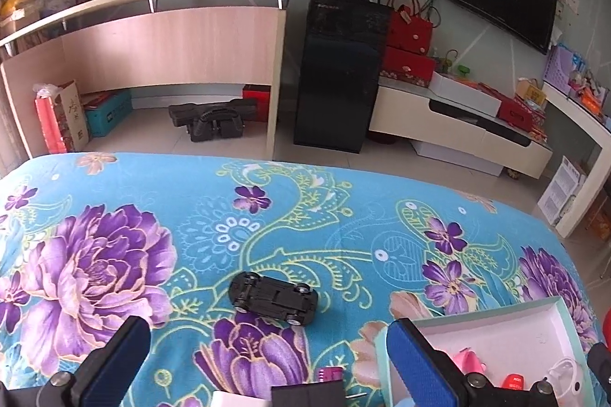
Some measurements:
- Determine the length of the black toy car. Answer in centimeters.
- The maximum extent of the black toy car is roughly 7.3 cm.
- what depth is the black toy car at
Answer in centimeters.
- The depth at the black toy car is 22.3 cm.
